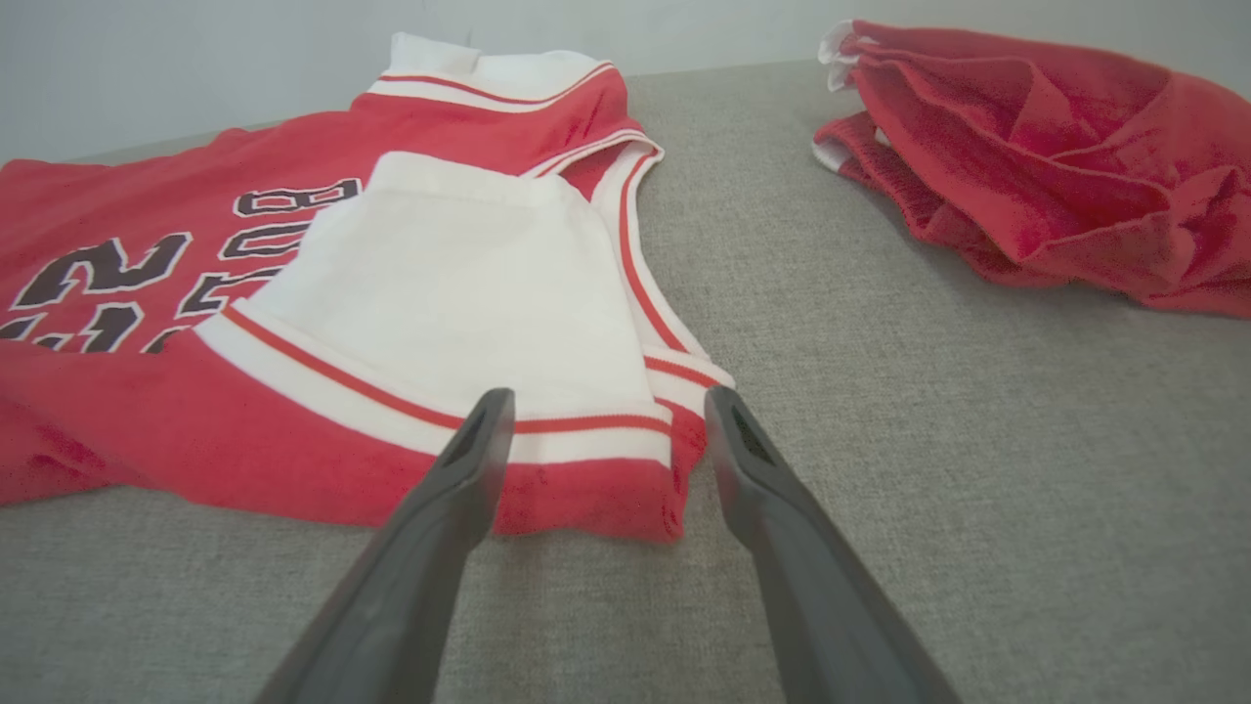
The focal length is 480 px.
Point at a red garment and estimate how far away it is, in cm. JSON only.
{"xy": [1057, 159], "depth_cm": 12.4}
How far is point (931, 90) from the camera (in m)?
0.15
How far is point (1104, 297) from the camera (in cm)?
15.0
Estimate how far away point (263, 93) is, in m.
0.46
